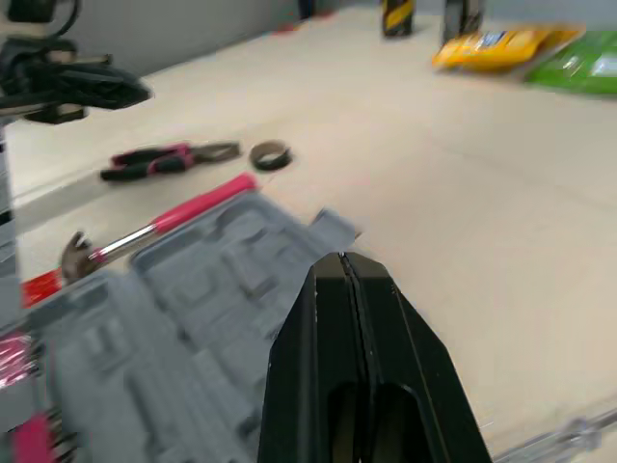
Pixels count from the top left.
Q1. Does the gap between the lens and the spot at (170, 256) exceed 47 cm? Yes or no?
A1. no

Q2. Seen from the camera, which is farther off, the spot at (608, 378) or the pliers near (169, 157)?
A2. the pliers near (169, 157)

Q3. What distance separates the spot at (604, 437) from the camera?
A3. 16.2 cm

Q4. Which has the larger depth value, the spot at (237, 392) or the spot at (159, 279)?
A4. the spot at (159, 279)

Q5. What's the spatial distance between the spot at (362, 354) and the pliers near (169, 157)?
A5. 40.2 cm

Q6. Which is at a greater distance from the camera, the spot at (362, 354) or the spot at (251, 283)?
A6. the spot at (251, 283)

